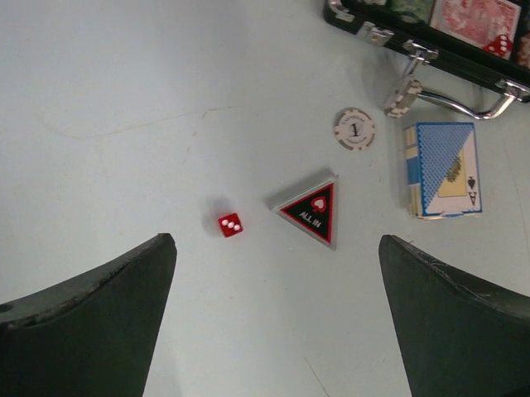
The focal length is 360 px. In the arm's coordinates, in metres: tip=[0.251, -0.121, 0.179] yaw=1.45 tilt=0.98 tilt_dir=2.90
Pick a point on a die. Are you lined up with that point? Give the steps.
Die: pixel (229, 222)
Where the gripper would land if lowered vertically: (241, 235)
Error right in the picture ≈ -0.011 m
Error up in the picture ≈ 0.011 m
Picture right, in the arm's axes = (cos(yaw), sin(yaw)) = (cos(1.45), sin(1.45)) = (0.121, 0.993)
Picture up, in the arm's axes = (-sin(yaw), cos(yaw)) = (-0.993, 0.121)
Move = error right × picture right + error up × picture up = -0.011 × (0.121, 0.993) + 0.011 × (-0.993, 0.121) = (-0.012, -0.010) m
Goal = tip + move = (0.251, -0.121) + (-0.012, -0.010) = (0.239, -0.131) m
Distance to move = √((-0.012)² + (-0.010)²) = 0.016 m
Lined up (within 0.02 m)? 0.016 < 0.02, so yes
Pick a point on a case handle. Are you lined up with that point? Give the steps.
Case handle: pixel (410, 90)
Where the gripper would land if lowered vertically: (241, 235)
Error right in the picture ≈ 0.145 m
Error up in the picture ≈ 0.128 m
Picture right, in the arm's axes = (cos(yaw), sin(yaw)) = (cos(1.45), sin(1.45)) = (0.121, 0.993)
Picture up, in the arm's axes = (-sin(yaw), cos(yaw)) = (-0.993, 0.121)
Move = error right × picture right + error up × picture up = 0.145 × (0.121, 0.993) + 0.128 × (-0.993, 0.121) = (-0.110, 0.159) m
Goal = tip + move = (0.251, -0.121) + (-0.110, 0.159) = (0.141, 0.038) m
Distance to move = √((-0.110)² + 0.159²) = 0.193 m
Lined up (within 0.02 m)? 0.193 ≥ 0.02, so no
